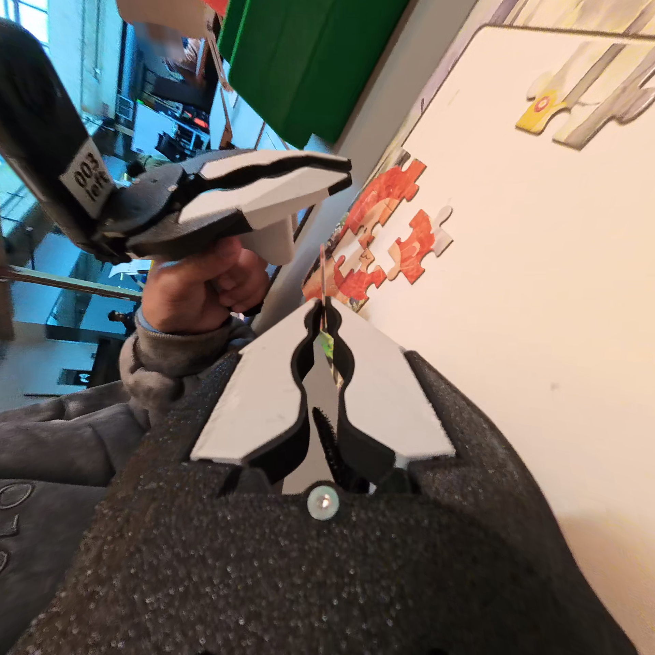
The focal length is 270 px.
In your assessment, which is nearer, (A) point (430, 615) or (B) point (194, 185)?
(A) point (430, 615)

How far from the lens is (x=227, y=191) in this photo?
16.3cm

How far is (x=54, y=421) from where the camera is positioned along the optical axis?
31.2 centimetres

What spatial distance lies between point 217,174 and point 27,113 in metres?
0.085

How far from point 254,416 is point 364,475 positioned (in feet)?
0.111

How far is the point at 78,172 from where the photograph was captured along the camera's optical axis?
161mm

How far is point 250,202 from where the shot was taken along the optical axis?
0.153m

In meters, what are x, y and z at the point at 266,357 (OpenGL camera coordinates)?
(-0.020, -0.010, -0.093)

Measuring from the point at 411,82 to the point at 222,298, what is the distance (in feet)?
0.695

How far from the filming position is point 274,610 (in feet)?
0.130

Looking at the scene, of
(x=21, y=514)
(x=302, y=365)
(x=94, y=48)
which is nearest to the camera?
(x=302, y=365)

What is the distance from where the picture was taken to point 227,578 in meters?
0.043

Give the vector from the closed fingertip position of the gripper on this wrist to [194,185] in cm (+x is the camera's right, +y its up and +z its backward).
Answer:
(-9.0, 8.2, -3.6)

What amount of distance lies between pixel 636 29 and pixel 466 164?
6.3 centimetres

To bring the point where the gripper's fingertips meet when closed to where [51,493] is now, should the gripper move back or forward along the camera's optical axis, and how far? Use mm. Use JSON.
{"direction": "forward", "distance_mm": 105}

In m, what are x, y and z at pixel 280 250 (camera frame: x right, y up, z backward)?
(-0.033, 0.054, -0.191)

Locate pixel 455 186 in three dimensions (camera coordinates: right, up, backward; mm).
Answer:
(69, 76, -147)

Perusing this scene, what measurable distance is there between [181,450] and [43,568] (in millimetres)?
311

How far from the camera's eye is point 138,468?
0.201ft

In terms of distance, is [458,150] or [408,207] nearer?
[458,150]

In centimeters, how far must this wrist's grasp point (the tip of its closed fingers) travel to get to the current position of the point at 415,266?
5.6

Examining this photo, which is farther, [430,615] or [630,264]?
[630,264]

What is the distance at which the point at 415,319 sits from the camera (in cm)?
15.3

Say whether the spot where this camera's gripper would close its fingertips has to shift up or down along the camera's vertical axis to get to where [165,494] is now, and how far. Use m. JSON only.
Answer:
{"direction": "down", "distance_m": 0.049}

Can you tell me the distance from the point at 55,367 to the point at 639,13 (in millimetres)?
6849

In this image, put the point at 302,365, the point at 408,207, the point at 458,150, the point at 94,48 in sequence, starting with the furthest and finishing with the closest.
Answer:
1. the point at 94,48
2. the point at 408,207
3. the point at 458,150
4. the point at 302,365

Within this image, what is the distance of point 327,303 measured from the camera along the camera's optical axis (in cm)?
12.8
